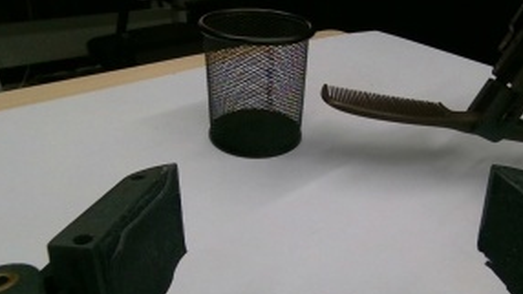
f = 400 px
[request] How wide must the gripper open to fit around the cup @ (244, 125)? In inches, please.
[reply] 3.0 inches.
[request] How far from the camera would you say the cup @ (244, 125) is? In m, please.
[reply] 0.316 meters.
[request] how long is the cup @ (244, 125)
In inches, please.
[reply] 5.0 inches.
